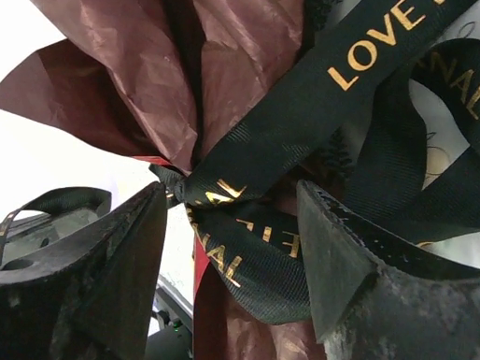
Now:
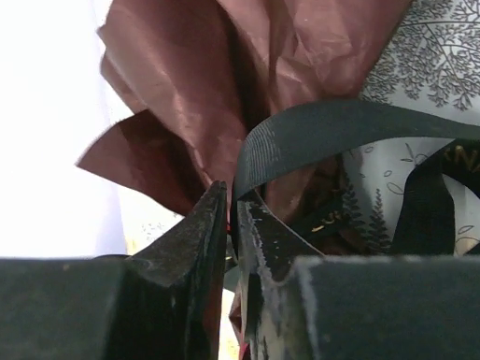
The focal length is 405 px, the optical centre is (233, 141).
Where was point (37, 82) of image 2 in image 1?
[14, 26]
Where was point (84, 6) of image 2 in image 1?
out of view
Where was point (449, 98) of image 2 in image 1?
out of view
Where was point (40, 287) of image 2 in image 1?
on the gripper
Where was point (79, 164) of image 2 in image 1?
out of view
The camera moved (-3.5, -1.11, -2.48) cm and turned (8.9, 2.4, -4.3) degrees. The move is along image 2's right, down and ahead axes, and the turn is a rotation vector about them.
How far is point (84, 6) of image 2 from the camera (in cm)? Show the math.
Match in image 1: out of view, so can't triangulate
Depth by eye: about 66.9 cm
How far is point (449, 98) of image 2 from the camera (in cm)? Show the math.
Match in image 1: out of view, so can't triangulate
Depth by eye: about 16.8 cm
